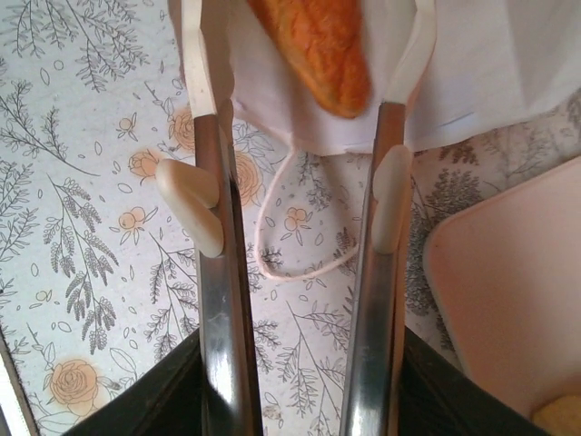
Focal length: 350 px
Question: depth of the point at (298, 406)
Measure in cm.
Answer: The camera is 23.7 cm from the point at (298, 406).

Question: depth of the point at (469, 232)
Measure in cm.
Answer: The camera is 26.5 cm from the point at (469, 232).

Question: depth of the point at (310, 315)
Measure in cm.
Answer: The camera is 24.3 cm from the point at (310, 315).

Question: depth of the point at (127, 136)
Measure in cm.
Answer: The camera is 23.0 cm from the point at (127, 136).

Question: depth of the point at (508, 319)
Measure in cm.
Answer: The camera is 26.8 cm from the point at (508, 319).

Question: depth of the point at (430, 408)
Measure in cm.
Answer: The camera is 6.8 cm from the point at (430, 408).

